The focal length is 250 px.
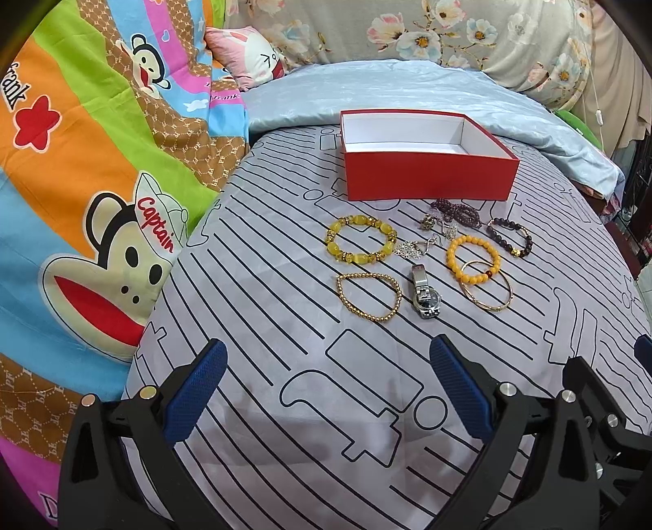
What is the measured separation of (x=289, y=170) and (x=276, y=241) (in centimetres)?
15.4

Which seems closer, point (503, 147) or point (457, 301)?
point (457, 301)

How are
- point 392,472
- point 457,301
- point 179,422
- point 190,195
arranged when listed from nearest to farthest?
1. point 179,422
2. point 392,472
3. point 457,301
4. point 190,195

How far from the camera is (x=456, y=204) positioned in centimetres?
28.0

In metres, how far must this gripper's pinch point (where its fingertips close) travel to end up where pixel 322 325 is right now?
0.074

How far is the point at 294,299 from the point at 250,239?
0.324 feet

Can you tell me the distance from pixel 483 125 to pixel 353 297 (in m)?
0.512

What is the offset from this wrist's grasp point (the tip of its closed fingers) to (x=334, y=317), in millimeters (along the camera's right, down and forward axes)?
(7, 9, 76)

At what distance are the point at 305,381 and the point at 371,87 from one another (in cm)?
76.2

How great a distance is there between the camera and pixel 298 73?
34.05 inches

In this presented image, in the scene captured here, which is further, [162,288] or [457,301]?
[162,288]

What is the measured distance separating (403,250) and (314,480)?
0.218 m

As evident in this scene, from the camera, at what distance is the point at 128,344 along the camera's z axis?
196 mm

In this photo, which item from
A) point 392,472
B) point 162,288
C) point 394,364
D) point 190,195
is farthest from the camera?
point 190,195

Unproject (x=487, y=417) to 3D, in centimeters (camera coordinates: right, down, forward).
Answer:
(5.1, 4.8, 5.6)

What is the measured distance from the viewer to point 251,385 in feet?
0.567

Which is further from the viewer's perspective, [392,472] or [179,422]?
[392,472]

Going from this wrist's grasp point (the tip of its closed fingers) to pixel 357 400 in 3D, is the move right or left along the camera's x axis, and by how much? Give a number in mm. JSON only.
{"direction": "right", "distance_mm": 23}

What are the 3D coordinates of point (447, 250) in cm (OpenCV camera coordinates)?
(12.4, -1.5, 23.7)

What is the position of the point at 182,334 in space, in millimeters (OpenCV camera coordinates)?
(-137, 66, 206)

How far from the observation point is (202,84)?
1.610 ft

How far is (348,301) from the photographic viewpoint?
0.214 meters

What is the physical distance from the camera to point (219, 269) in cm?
25.2

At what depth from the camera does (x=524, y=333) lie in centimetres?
16.7

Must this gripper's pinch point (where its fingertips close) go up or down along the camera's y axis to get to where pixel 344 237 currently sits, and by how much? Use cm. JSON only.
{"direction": "up", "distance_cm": 6.3}

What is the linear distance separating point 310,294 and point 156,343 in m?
0.164

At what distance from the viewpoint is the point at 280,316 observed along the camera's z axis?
0.696ft
